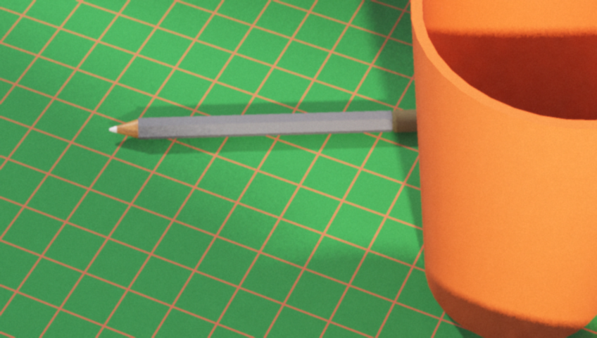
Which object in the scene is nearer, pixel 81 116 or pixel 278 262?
pixel 278 262

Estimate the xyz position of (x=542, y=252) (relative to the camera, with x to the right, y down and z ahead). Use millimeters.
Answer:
(68, 23, 456)

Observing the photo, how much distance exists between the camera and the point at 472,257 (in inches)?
18.49

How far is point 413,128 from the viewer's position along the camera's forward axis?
55.2cm

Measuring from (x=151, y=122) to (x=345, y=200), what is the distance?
2.77 inches

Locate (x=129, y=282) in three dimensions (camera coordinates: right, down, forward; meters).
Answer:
(-0.053, 0.035, 0.512)

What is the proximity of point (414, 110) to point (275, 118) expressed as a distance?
0.154ft

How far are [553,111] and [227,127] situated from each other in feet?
0.363

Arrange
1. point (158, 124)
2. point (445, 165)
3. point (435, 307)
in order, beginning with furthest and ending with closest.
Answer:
point (158, 124) > point (435, 307) > point (445, 165)

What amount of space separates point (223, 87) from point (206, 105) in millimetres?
10

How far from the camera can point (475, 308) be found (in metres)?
0.491

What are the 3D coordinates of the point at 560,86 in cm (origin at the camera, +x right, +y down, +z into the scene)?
(8.0, -2.5, 49.9)

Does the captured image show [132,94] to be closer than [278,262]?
No

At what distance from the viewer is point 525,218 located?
0.443m

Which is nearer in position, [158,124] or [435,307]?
[435,307]

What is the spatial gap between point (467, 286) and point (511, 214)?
0.047 m

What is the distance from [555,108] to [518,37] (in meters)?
0.030

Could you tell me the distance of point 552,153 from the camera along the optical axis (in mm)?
417

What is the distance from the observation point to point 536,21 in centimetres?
48.4

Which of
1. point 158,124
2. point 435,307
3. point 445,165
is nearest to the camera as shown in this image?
point 445,165

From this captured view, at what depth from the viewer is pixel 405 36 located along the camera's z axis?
0.587m

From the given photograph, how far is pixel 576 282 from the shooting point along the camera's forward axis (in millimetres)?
472

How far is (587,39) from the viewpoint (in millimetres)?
484
